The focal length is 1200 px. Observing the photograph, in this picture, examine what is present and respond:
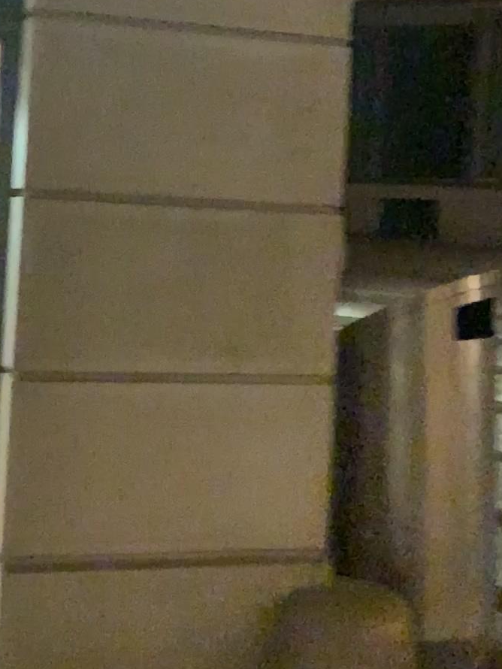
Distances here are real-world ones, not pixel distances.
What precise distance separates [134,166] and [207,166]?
0.68 feet

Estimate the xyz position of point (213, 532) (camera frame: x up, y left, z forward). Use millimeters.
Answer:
(-529, 104, 3348)

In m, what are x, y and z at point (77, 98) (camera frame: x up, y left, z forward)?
(0.61, 0.45, 3.08)

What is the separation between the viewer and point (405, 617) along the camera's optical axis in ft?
12.2

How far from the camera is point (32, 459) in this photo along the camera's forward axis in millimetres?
3157

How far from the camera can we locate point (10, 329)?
3.11 m

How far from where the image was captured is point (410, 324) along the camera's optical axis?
11.9 ft

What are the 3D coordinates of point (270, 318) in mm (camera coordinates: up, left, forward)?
(46, -51, 3333)

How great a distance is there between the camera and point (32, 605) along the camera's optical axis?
3.20 m

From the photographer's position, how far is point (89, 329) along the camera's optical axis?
317 centimetres

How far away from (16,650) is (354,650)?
0.88 meters

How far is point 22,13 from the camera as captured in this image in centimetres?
303

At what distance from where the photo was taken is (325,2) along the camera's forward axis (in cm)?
327

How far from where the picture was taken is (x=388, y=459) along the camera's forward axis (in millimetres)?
3670
